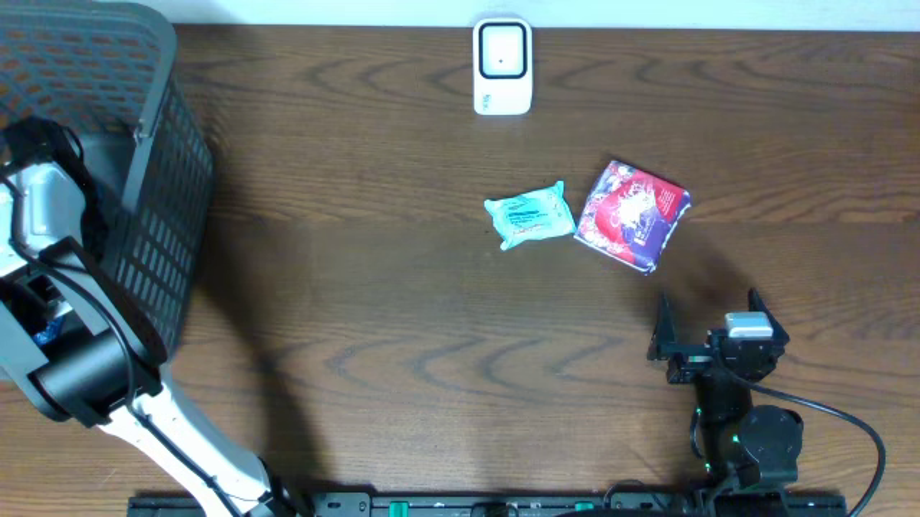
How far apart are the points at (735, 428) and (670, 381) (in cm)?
13.8
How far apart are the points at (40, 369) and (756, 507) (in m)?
0.644
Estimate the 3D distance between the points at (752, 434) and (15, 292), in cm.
63.2
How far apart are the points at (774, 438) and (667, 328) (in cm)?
16.3
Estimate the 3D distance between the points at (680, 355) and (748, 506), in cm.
15.8
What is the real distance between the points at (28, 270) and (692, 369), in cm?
62.5
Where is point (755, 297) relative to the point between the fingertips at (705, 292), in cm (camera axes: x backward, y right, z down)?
2.1, 4.9, 0.5
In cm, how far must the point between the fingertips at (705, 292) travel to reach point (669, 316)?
6.6
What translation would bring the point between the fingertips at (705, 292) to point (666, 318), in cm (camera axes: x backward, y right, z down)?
3.3, -5.6, 2.7
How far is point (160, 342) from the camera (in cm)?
57.1
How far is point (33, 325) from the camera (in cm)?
53.1
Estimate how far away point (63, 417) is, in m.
0.517
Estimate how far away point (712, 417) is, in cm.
68.4
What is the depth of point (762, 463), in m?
0.585
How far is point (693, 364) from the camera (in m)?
0.696
